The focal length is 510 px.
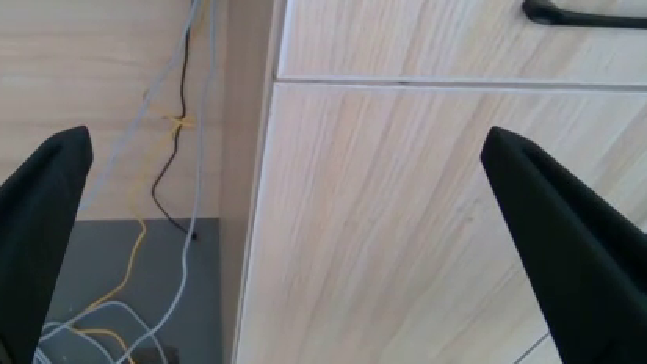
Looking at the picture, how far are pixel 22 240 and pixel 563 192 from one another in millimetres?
103

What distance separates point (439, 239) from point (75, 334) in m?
0.826

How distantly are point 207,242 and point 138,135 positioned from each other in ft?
1.029

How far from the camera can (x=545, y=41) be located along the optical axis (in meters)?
0.385

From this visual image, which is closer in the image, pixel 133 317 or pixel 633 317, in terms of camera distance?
pixel 633 317

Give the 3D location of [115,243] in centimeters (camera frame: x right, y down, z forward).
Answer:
(-47.6, 14.4, 116.5)

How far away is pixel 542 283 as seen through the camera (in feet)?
0.369

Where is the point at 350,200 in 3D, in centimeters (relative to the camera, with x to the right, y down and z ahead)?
(2.2, 1.7, 47.9)

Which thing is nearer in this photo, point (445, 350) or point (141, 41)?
point (445, 350)

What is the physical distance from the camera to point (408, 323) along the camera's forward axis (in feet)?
2.280

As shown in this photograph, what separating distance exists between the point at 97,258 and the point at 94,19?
556 mm

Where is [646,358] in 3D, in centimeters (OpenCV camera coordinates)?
(4.6, 2.5, 8.4)

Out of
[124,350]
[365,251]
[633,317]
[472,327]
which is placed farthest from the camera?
[124,350]

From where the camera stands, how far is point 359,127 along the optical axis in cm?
41.4

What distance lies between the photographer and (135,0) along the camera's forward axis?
0.811 m

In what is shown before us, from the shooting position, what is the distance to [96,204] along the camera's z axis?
45.74 inches

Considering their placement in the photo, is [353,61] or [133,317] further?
[133,317]

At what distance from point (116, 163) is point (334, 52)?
84.1cm

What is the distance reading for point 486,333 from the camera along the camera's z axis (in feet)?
2.462

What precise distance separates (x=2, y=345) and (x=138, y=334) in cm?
106.9

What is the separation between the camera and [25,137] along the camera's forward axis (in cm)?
98.8

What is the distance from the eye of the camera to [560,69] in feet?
1.331

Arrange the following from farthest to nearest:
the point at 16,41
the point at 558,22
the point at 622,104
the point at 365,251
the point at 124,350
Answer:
the point at 124,350, the point at 16,41, the point at 365,251, the point at 622,104, the point at 558,22
